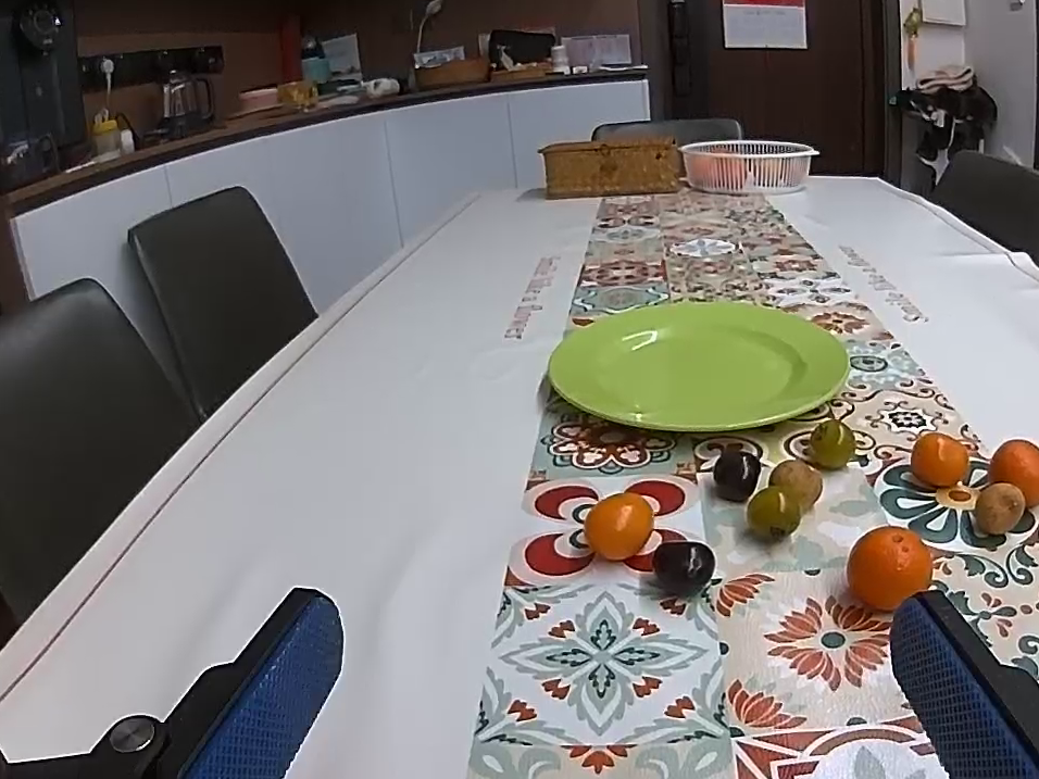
more remote of the small orange fruit at pixel <621, 522> and the green plate: the green plate
d(the white basket at pixel <729, 168>, the small orange fruit at pixel <621, 522>): 39 in
lens-to-white basket distance: 46 in
